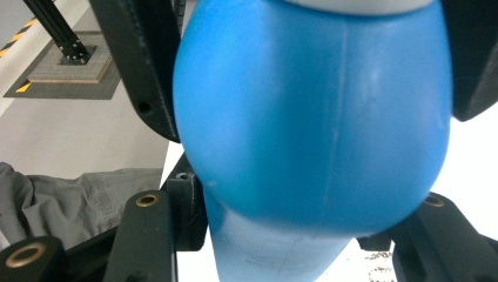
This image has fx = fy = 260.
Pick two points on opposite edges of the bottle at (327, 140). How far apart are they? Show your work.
True size ≈ 5.8 cm
Opposite edges: (181, 140), (446, 140)
Size in the image = 446 − 181 = 265 px
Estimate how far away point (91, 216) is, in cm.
39.1
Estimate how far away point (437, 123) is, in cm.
5.2
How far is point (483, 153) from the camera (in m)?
0.309
